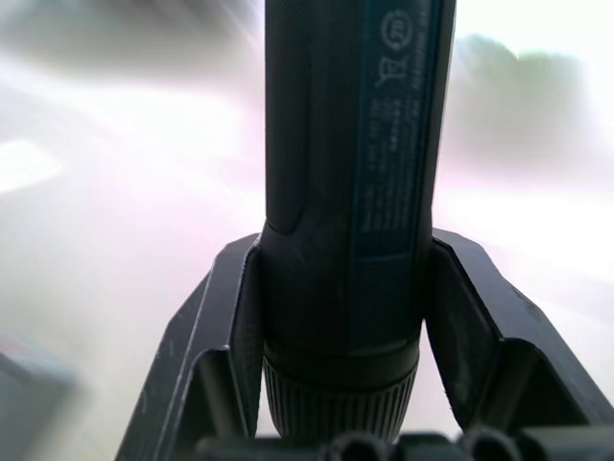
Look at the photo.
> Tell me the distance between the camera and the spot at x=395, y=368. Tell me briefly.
Somewhere near 77 millimetres.
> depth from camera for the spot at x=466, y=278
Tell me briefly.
Roughly 67 millimetres.
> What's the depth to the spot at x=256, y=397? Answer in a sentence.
It's about 74 millimetres away.
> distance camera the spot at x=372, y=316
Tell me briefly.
Close to 71 millimetres.
